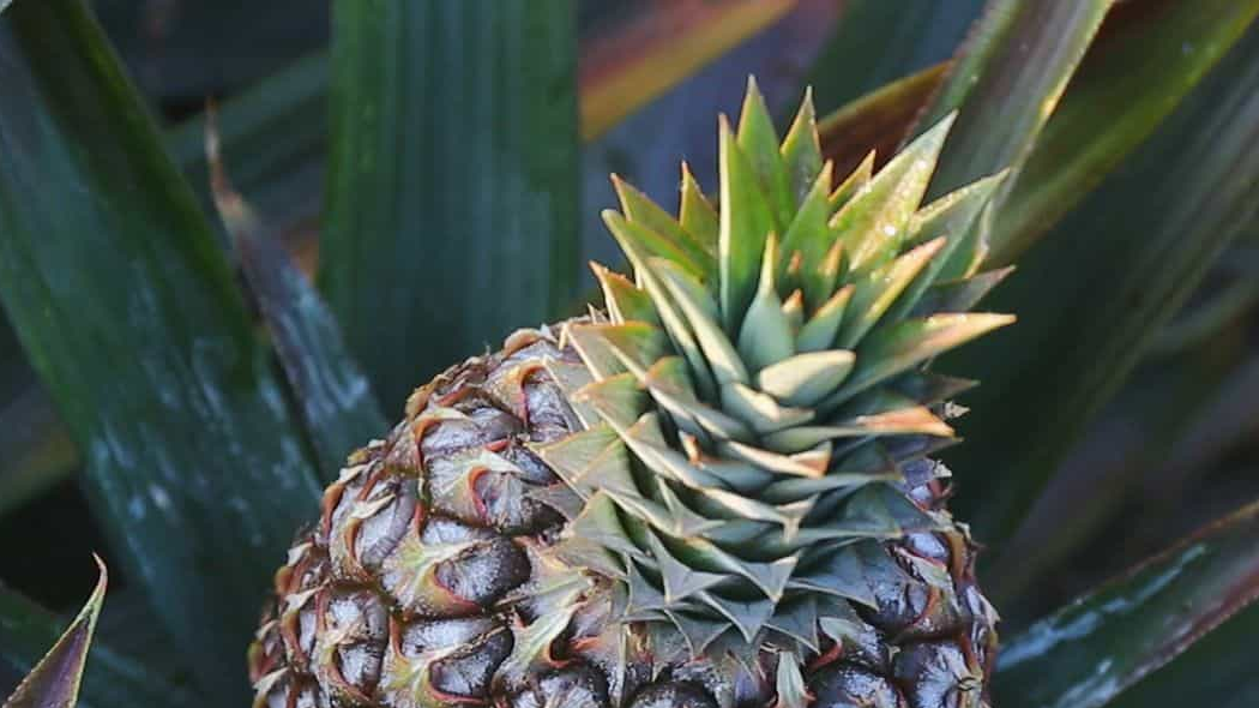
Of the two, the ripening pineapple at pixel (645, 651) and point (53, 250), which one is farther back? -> point (53, 250)
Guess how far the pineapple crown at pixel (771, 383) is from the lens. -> 16.3 inches
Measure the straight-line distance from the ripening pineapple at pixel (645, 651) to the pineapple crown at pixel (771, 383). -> 2.2 inches
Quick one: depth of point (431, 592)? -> 17.7 inches
